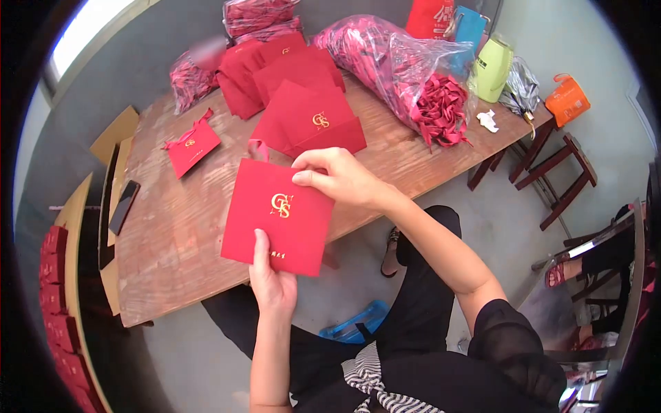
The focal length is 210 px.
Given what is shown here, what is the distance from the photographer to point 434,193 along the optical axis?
1.020 meters

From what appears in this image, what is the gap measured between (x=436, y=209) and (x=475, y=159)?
16.1 cm

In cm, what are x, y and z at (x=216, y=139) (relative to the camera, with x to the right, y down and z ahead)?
(-29.5, -16.6, 42.5)

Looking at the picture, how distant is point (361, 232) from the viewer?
2.755 ft

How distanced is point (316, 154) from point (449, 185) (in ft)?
3.217

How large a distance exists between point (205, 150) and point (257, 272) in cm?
34.7

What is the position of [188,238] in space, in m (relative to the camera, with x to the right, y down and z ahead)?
(-0.299, 0.056, 0.340)

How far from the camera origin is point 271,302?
0.783 feet

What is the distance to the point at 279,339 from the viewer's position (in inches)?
9.90

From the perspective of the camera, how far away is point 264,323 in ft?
0.805

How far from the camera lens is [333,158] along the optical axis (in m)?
0.247

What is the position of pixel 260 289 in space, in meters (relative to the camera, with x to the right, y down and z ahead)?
(-0.100, 0.101, 0.240)

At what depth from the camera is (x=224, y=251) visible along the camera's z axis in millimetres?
250

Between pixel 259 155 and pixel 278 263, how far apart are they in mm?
152

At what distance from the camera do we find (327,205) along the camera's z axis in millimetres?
295

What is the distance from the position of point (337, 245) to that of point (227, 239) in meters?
0.612

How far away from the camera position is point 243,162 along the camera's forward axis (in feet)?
0.869

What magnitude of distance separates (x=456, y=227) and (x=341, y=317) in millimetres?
569
